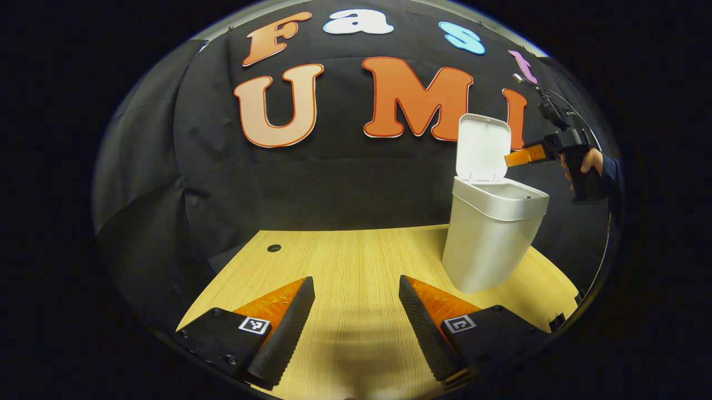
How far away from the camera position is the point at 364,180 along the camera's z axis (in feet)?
1.752

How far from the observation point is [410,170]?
51.8cm

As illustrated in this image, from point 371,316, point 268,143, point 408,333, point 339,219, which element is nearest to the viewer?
point 408,333

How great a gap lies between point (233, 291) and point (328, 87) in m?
0.690

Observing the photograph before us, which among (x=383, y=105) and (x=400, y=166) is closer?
(x=383, y=105)

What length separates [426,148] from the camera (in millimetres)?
482

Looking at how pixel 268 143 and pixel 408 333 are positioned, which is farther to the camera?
pixel 268 143

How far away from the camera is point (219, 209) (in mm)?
541

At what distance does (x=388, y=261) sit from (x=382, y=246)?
8.1 cm

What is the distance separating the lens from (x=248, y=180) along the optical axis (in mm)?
527

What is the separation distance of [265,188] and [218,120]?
0.343 metres

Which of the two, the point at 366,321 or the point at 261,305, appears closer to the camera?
the point at 261,305

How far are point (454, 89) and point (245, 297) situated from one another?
2.922 ft

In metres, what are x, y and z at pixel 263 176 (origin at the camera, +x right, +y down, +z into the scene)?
(-0.299, -0.099, 0.524)

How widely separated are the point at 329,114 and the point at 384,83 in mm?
187

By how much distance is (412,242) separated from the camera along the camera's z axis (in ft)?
1.860

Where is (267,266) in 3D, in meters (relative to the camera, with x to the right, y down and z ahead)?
(-0.269, 0.221, 0.466)

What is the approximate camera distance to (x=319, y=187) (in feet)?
1.791

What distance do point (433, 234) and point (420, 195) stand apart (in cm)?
17.4

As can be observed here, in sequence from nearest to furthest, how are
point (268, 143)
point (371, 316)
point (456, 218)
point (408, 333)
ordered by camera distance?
point (408, 333)
point (371, 316)
point (456, 218)
point (268, 143)

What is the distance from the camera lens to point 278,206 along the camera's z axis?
0.582 metres

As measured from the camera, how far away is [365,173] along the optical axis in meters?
0.524

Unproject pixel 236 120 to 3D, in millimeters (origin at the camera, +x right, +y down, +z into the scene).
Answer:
(-391, -310, 427)
